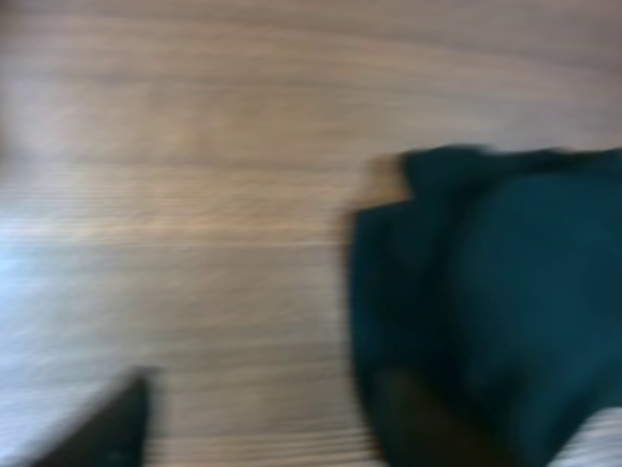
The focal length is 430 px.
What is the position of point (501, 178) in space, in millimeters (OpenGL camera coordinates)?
(126, 36, -295)

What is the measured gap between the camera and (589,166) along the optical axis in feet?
1.022

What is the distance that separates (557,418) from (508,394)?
0.034m

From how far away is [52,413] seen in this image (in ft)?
0.779

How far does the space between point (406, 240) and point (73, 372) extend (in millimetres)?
227

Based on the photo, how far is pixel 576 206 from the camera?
0.291 m

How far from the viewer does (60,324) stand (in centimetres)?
24.2

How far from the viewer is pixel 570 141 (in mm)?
374

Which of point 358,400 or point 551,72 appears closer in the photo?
point 358,400

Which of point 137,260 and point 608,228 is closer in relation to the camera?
point 137,260

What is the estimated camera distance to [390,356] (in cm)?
30.0

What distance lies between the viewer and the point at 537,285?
275mm

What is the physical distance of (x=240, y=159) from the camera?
28.3 centimetres

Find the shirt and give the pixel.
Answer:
(527, 287)

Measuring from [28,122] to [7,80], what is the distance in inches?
1.10

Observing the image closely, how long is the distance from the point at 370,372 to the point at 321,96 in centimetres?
19.4

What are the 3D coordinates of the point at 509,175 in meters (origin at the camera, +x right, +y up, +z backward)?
(0.132, 0.038, -0.297)

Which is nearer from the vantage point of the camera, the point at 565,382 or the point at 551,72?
the point at 565,382
